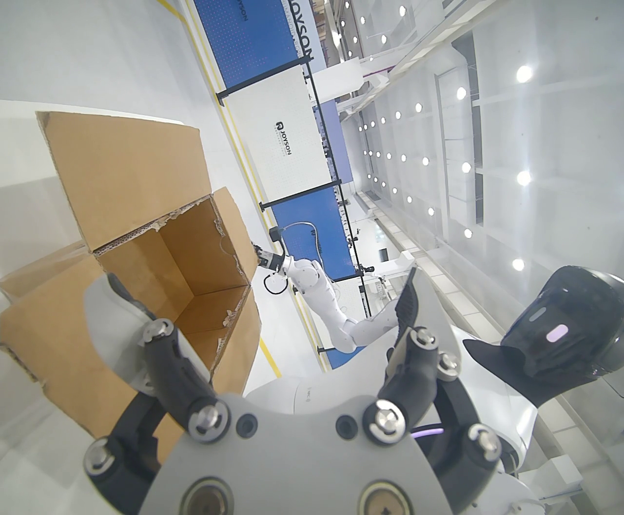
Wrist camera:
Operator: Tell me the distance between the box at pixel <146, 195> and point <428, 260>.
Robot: 7.65 m.
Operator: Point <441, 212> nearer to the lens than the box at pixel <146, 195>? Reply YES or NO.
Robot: NO.
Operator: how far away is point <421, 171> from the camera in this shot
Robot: 6.58 m.
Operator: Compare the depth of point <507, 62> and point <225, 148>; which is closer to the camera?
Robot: Point <225, 148>.
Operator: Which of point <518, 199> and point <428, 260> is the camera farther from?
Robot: Point <428, 260>.
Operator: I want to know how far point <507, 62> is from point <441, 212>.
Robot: 3.36 m.
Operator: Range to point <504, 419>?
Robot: 0.35 m.
